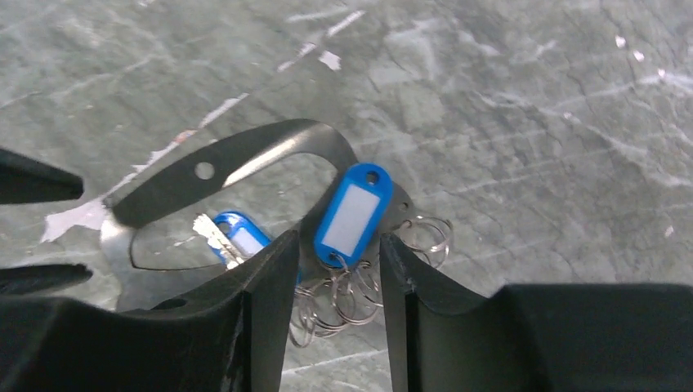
* **fingertips to the blue tag at <352, 215> along approach axis:** 1 cm
